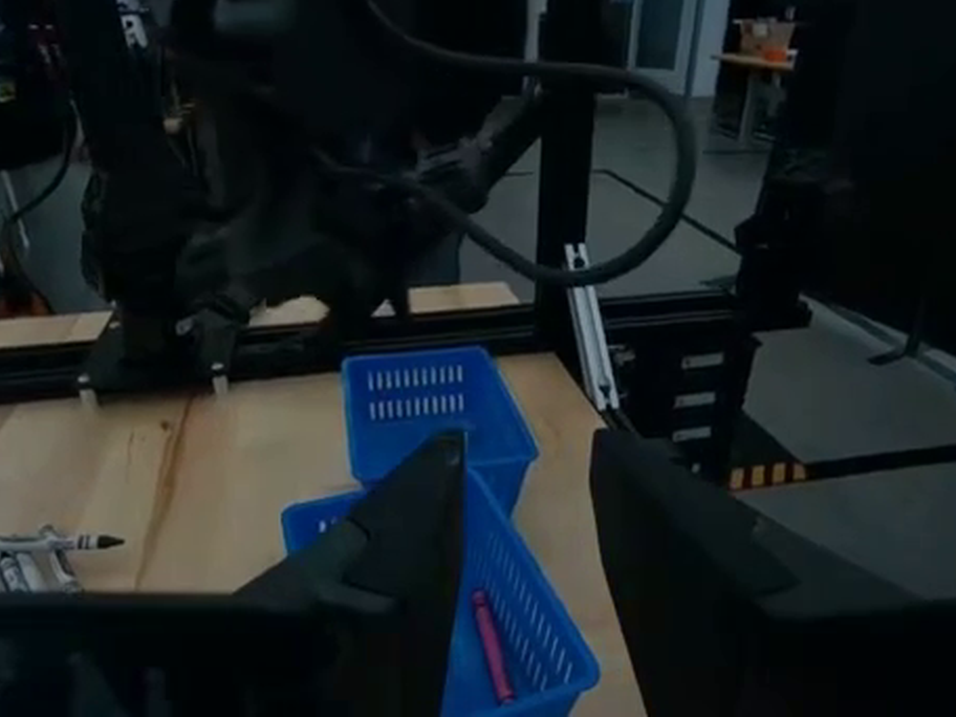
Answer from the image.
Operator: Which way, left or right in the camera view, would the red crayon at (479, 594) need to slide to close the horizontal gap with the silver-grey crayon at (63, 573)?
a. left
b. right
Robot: a
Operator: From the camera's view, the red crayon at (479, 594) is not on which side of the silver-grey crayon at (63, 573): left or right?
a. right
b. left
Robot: b
